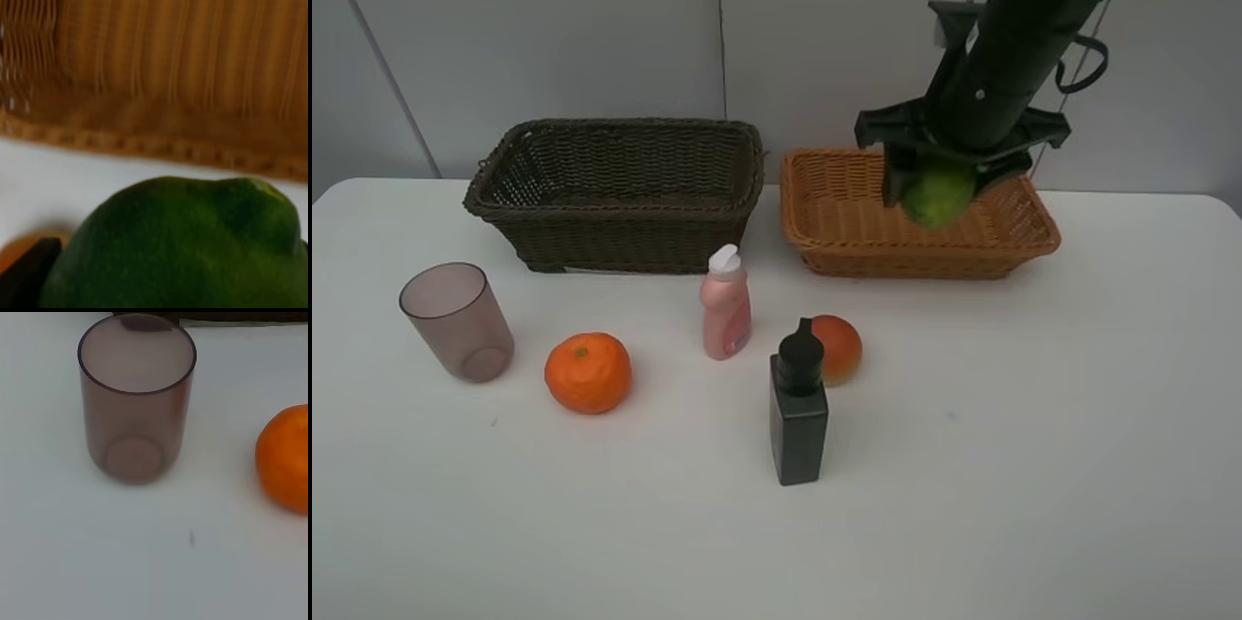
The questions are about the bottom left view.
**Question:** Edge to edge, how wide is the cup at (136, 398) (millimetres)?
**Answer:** 64 mm

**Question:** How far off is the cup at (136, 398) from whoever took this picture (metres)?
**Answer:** 0.368 m

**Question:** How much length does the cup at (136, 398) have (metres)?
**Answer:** 0.111 m

